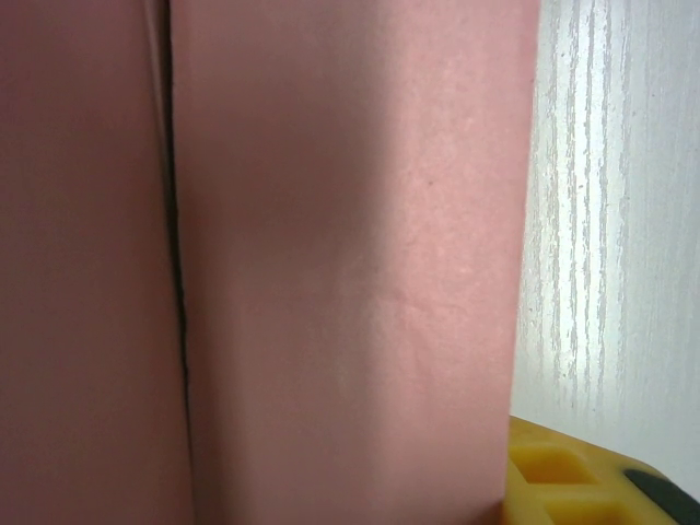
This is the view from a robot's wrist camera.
Question: Estimate the distance from the camera to the pink card seen at (x=351, y=272).
A: 17 mm
B: 30 mm
C: 54 mm
D: 97 mm
Answer: C

Question: Between pixel (x=312, y=210) and the pink card seen at (x=351, y=272), what's the distance? No need to be exact.
Answer: 9 mm.

Question: Are the camera and pixel (x=579, y=480) separated by more than 40 mm?
A: No
B: Yes
Answer: B

